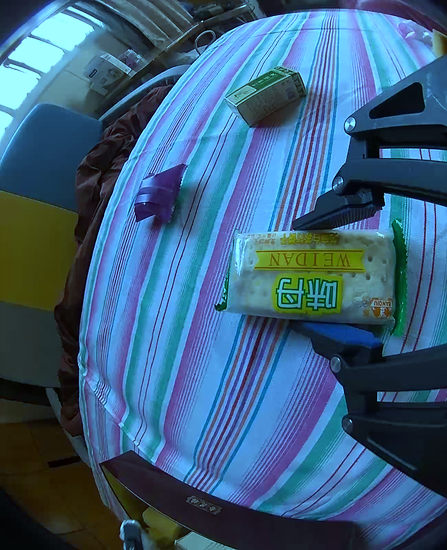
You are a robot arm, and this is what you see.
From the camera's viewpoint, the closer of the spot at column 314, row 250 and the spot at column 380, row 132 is the spot at column 380, row 132.
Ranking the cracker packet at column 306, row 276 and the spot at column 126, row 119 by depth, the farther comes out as the spot at column 126, row 119.
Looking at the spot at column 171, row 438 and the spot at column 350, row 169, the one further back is the spot at column 171, row 438.
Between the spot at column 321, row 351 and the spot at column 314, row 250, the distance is 49 mm.
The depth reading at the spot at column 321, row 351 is 86 mm.
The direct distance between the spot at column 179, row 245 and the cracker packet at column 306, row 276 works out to 113 mm.
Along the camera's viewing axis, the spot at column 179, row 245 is 172 mm out.
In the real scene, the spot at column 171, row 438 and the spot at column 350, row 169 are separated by 238 mm, point to point.
